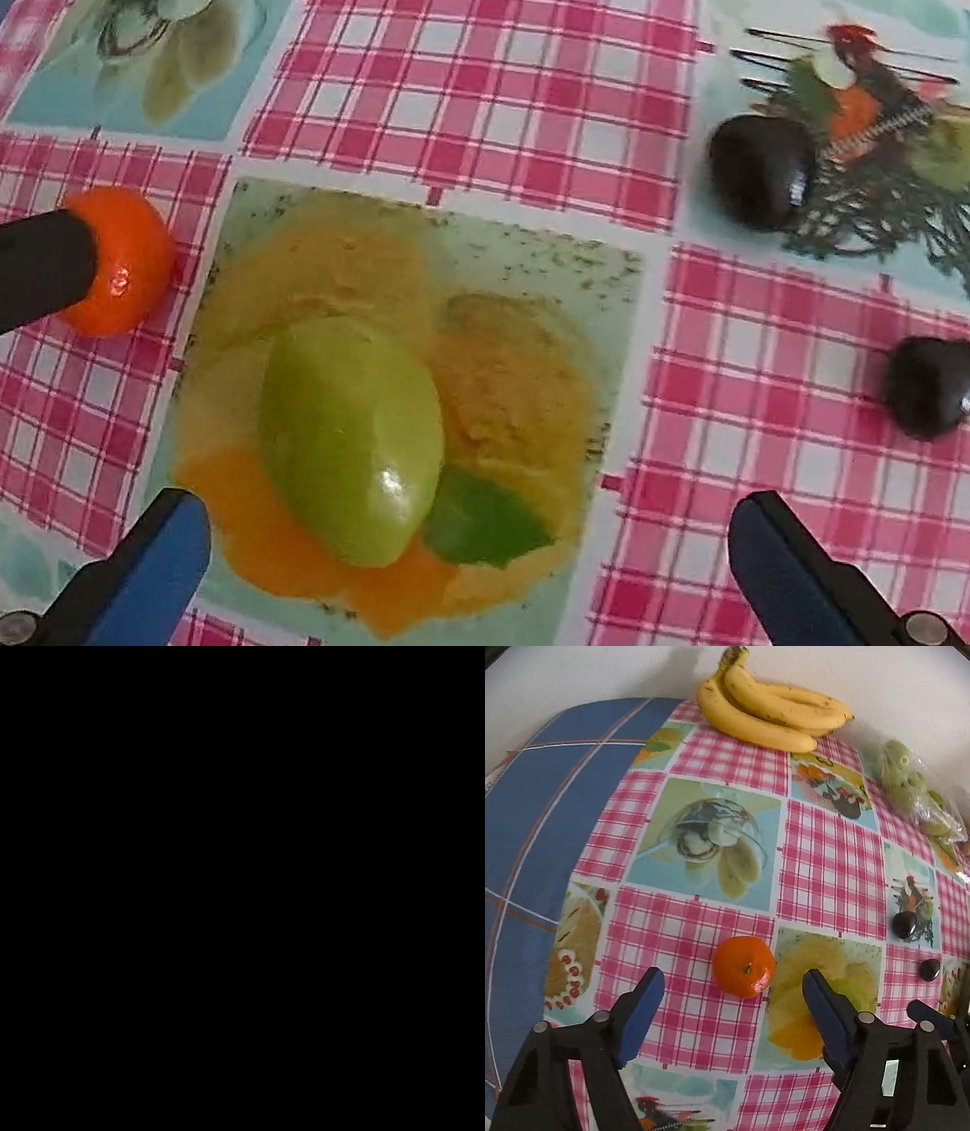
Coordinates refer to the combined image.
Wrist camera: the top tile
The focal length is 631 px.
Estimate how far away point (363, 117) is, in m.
0.171
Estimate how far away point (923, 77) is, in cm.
15.2
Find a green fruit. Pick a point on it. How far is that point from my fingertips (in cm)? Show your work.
Where the fingertips would meet: pixel (468, 489), depth ≈ 12.9 cm
Green fruit: pixel (353, 438), depth ≈ 11.9 cm
Ahead = object depth − fingertip depth = 11.9 − 12.9 = -1.0 cm
Right of the fingertips ≈ -2.2 cm
Down from the fingertips ≈ -1.3 cm
Total distance = √(ahead² + right² + down²) = √((-1.0)² + (-2.2)² + (-1.3)²) = 2.7 cm
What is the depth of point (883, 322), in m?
0.140
